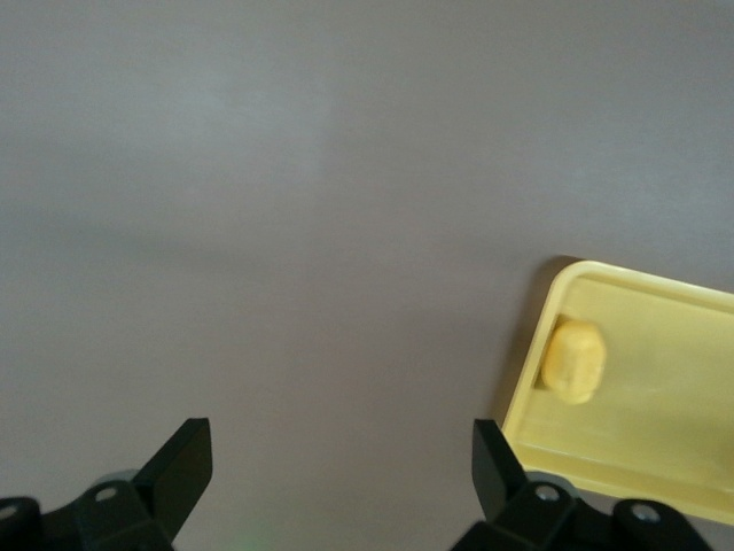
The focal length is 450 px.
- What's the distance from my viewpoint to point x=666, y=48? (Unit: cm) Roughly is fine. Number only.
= 43
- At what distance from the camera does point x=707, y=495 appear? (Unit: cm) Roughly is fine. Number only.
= 52
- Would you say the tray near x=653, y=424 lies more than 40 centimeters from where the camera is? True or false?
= true
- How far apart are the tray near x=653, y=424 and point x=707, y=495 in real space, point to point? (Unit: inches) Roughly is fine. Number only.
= 4
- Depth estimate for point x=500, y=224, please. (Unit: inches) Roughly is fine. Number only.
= 19
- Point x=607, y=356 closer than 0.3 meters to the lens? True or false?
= false
